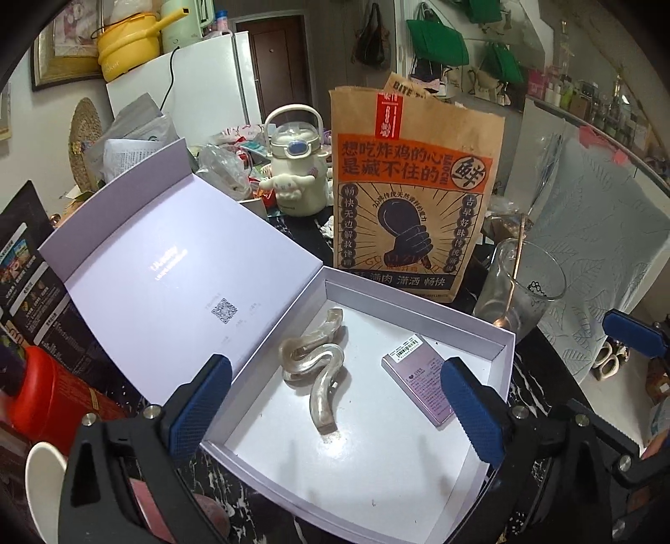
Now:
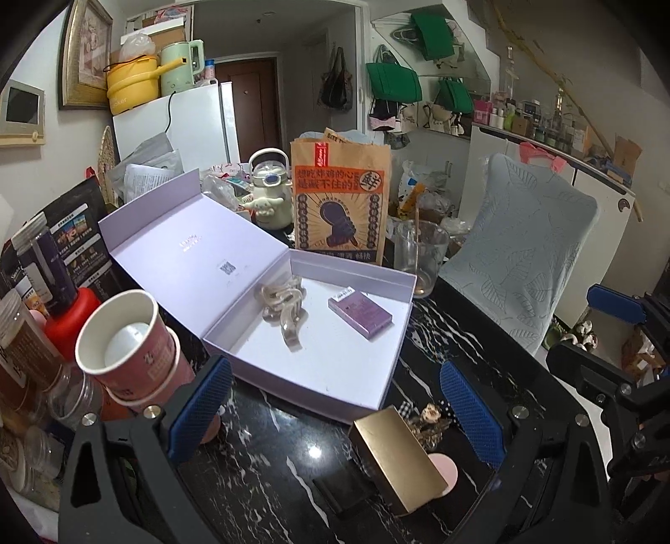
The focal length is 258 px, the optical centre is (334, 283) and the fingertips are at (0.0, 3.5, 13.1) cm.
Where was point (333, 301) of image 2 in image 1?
[391, 361]
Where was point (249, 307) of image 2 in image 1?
[259, 371]
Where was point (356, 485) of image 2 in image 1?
out of view
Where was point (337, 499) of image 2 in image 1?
out of view
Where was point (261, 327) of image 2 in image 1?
[279, 397]
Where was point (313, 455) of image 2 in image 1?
out of view
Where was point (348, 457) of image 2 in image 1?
out of view
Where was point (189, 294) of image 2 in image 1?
[164, 360]
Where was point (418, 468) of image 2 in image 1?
out of view
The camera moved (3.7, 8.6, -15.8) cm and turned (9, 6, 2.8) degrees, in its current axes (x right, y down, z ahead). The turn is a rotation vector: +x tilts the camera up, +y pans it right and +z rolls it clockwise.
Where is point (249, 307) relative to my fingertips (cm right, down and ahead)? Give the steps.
In image 1: (259, 371)
Lens distortion: small
Corrected for the turn = (259, 371) rotated by (-9, -6, -2.8) degrees = (228, 429)
Disparity in y = 429 - 307 = 122 px
Pixels from centre = 429 - 283 = 146 px
Depth = (focal length * move down - pixels from centre * move ahead) / disparity = (258 * 8.6 - 146 * (-15.8)) / 122 = (2218.8 - (-2306.8)) / 122 = 4525.6 / 122 = 37.1 cm
Right of the camera ≈ -12.7 cm
Down from the camera ≈ 3.7 cm
Offset = (right, down, depth) - fingertips = (-12.7, 3.7, 37.1) - (0.0, 3.5, 13.1) = (-12.7, 0.2, 24.0) cm
Between the fingers? no
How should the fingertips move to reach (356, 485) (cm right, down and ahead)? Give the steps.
In image 1: out of view, so can't triangulate
Depth ≈ 17.8 cm
Right of the camera ≈ 2.0 cm
Down from the camera ≈ 18.1 cm
Offset = (right, down, depth) - fingertips = (2.0, 18.1, 17.8) - (0.0, 3.5, 13.1) = (2.0, 14.6, 4.7) cm
Between the fingers? no
